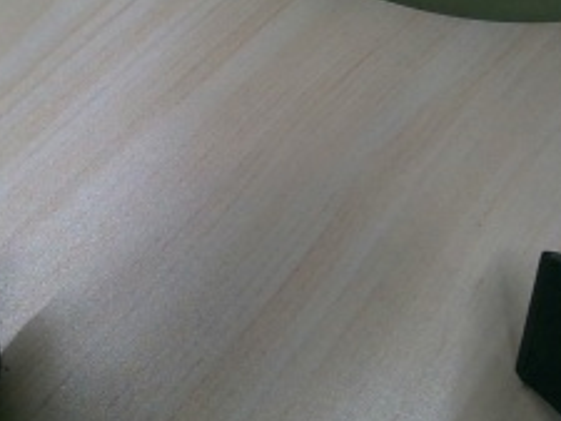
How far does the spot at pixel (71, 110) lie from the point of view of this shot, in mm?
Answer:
118 millimeters.
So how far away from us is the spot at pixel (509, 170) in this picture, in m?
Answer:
0.123 meters.
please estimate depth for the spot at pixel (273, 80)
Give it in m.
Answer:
0.128 meters.
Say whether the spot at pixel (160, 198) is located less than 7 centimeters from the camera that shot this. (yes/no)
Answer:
No.
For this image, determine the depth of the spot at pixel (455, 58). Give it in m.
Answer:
0.138 meters.
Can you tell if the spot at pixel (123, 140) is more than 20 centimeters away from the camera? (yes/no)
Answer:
No.
